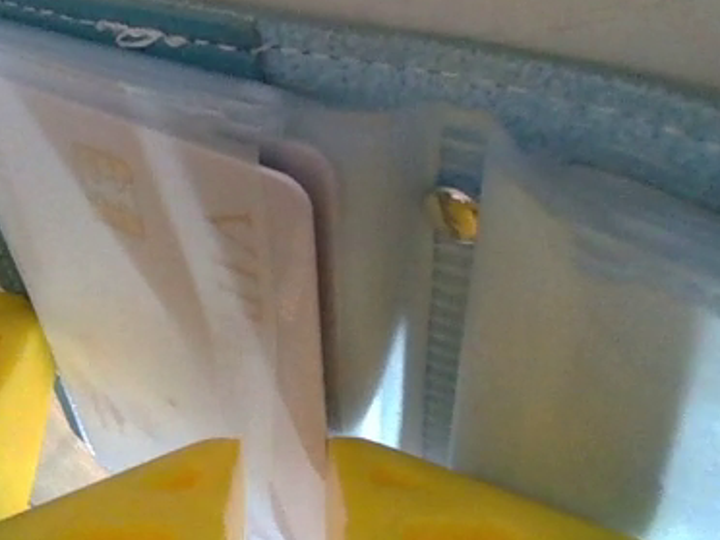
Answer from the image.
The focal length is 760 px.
On screen, is the card holder at (x=107, y=14) positioned down or up compared with the pale credit card at (x=219, y=285)? Format: JSON
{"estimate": "up"}
Taking the card holder at (x=107, y=14) as the fixed target, in which direction, right or left, must the pale credit card at (x=219, y=285) travel within the frame? Format: JSON
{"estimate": "left"}
